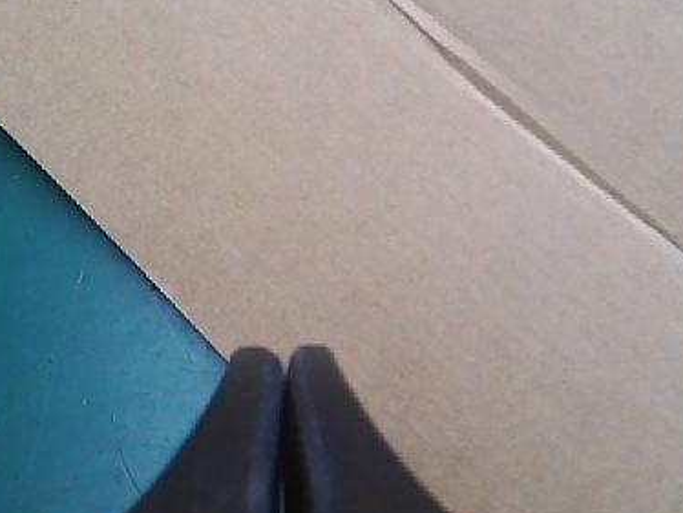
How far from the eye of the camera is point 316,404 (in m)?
0.102

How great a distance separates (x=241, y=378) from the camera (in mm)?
108

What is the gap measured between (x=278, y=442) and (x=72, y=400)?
0.484ft

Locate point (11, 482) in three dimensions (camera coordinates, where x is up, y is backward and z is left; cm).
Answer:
(-5.7, -22.7, 8.3)

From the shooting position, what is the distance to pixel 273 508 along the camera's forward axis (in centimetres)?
9.1

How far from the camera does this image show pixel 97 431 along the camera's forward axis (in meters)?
0.230

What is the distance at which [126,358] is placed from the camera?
23.5 centimetres

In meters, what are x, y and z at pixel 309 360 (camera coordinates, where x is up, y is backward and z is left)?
(-0.013, -0.115, 0.004)

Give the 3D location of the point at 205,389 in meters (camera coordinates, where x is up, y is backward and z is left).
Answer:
(-0.034, -0.233, 0.035)

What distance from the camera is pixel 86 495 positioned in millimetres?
227

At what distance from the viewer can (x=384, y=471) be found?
0.090 meters

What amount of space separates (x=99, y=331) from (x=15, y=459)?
0.122ft

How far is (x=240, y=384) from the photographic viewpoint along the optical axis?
0.106 m

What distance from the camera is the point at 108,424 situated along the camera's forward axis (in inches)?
9.09
